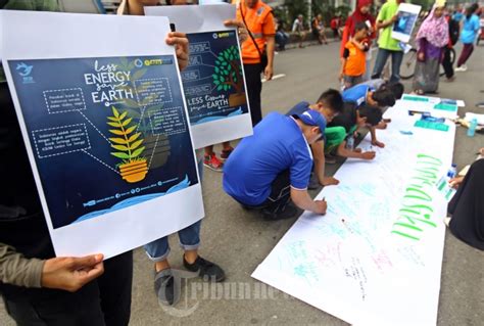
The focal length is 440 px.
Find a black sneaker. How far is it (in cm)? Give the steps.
Position in the image: (205, 269)
Edges: (183, 261), (225, 276)
Span in pixels = sqrt((225 - 183)^2 + (276 - 261)^2) = 45 px
Actual span: about 23.8 cm
Distance = focal length * actual span / span in pixels = 440 * 23.8 / 45 = 232.7 cm
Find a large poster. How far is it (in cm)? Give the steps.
Position in the image: (211, 73)
Edges: (196, 6), (226, 140)
Span in pixels = sqrt((226 - 196)^2 + (140 - 6)^2) = 137 px
Actual span: about 61.6 cm
Distance = focal length * actual span / span in pixels = 440 * 61.6 / 137 = 197.8 cm
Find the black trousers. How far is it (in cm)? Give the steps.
Position in the image: (254, 90)
Edges: (252, 64), (256, 124)
Span in pixels = sqrt((256 - 252)^2 + (124 - 64)^2) = 60 px
Actual span: about 49.7 cm
Distance = focal length * actual span / span in pixels = 440 * 49.7 / 60 = 364.5 cm
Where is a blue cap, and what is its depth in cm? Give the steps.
Position in the image: (312, 119)
Edges: (296, 114), (325, 125)
Span in pixels = sqrt((325 - 296)^2 + (125 - 114)^2) = 31 px
Actual span: about 18.5 cm
Distance = focal length * actual span / span in pixels = 440 * 18.5 / 31 = 262.6 cm
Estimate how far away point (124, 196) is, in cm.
133.9
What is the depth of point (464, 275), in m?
2.313
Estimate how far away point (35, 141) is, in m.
1.202
